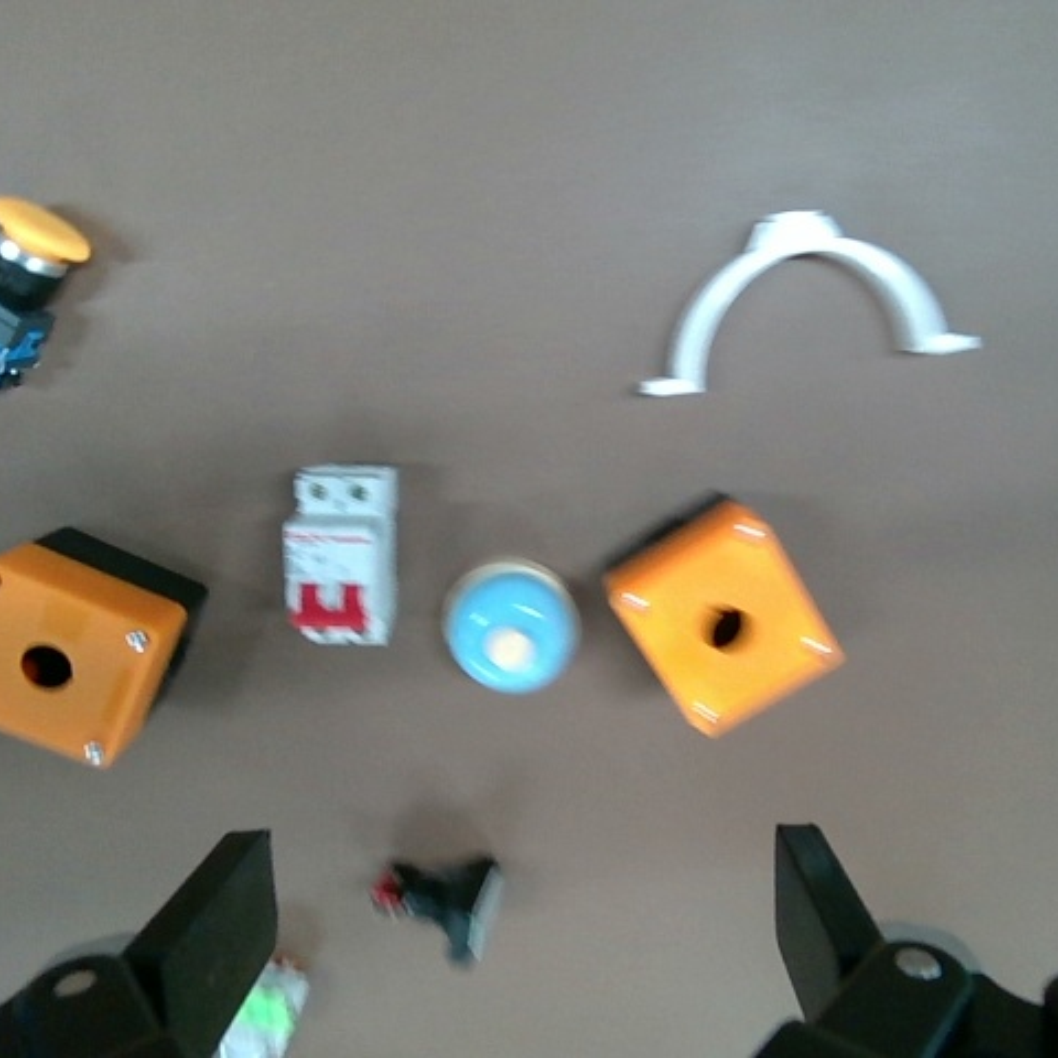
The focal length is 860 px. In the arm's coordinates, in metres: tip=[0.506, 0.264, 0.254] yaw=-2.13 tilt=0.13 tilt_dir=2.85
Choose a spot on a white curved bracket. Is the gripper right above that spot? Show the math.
White curved bracket: at (803, 232)
Where the gripper would land: (534, 523)
Error right in the image ≈ 0.124 m
Error up in the image ≈ 0.135 m
Image right, in the arm's axes = (cos(yaw), sin(yaw)) = (cos(-2.13), sin(-2.13)) = (-0.531, -0.848)
Image up, in the arm's axes = (-sin(yaw), cos(yaw)) = (0.848, -0.531)
Move = error right · image right + error up · image up = 0.124 · (-0.531, -0.848) + 0.135 · (0.848, -0.531) = (0.049, -0.177) m
Target = tip + move = (0.506, 0.264) + (0.049, -0.177) = (0.555, 0.087) m
Distance to move = √(0.049² + (-0.177)²) = 0.184 m
Lined up (within 0.02 m)? 0.184 ≥ 0.02, so no
